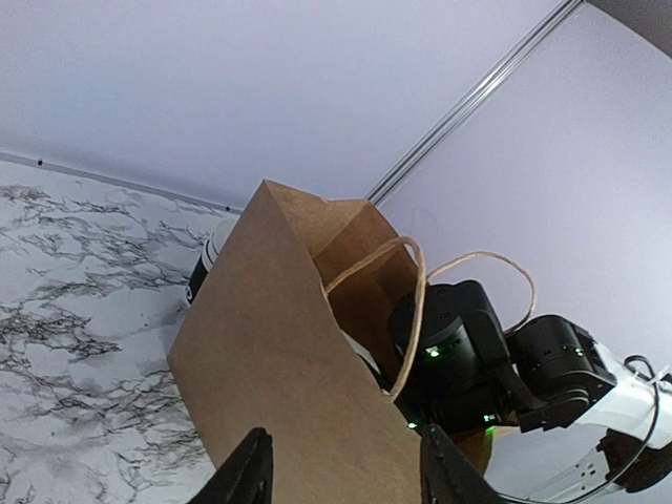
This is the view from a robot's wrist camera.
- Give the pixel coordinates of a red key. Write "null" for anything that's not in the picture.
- null
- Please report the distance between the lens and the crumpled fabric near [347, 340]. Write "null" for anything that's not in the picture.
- null
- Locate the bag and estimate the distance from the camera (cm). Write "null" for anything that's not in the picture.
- [284, 357], 25.6 cm
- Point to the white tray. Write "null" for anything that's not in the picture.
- null
